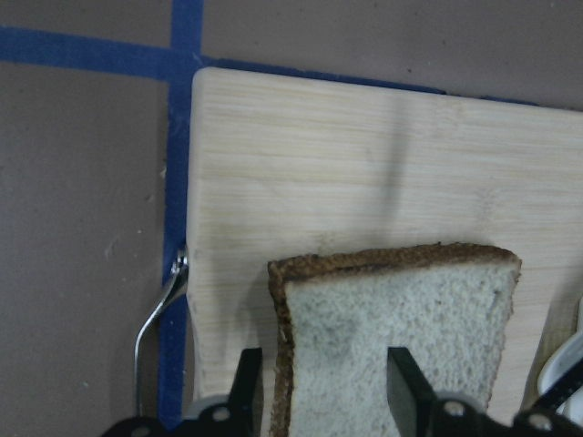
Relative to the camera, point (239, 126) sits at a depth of 14 cm.
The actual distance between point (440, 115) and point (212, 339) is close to 12 cm.
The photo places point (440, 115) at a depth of 16 cm.
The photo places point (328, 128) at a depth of 15 cm.
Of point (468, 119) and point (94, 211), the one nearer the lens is point (94, 211).
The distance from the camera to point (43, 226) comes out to 14 cm.
